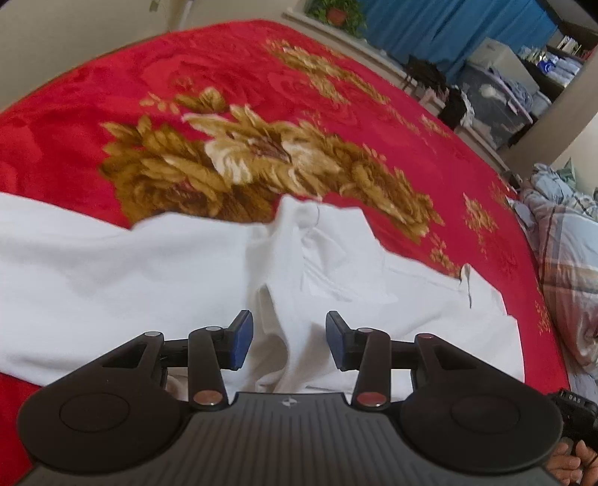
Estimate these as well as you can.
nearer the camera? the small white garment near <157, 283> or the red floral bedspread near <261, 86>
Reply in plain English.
Checking the small white garment near <157, 283> against the red floral bedspread near <261, 86>, the one with less depth is the small white garment.
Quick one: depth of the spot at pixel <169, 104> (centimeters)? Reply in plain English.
From where the picture was taken, the spot at pixel <169, 104> is about 29.7 cm away.
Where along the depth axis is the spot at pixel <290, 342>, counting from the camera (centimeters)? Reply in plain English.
The spot at pixel <290, 342> lies at roughly 15.6 cm from the camera.
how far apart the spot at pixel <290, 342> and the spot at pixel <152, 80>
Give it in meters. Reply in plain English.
The distance from the spot at pixel <290, 342> to the spot at pixel <152, 80> is 0.395 m.
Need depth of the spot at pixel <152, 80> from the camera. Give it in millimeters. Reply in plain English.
The spot at pixel <152, 80> lies at roughly 313 mm from the camera.
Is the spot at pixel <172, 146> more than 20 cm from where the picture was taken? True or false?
true
